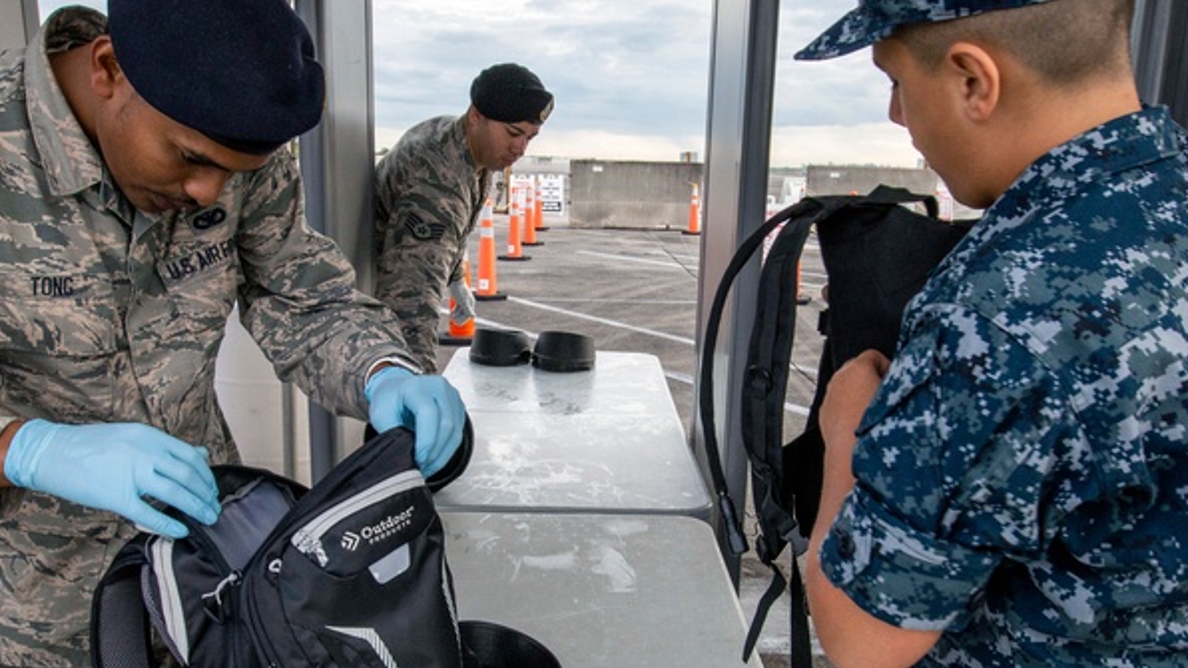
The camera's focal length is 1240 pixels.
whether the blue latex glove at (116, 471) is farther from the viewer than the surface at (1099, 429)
yes
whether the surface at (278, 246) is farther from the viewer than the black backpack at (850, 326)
yes
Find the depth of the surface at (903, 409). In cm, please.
86.3 centimeters
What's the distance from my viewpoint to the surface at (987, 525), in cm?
85.0 centimeters
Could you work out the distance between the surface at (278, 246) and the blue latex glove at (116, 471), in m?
0.532 meters
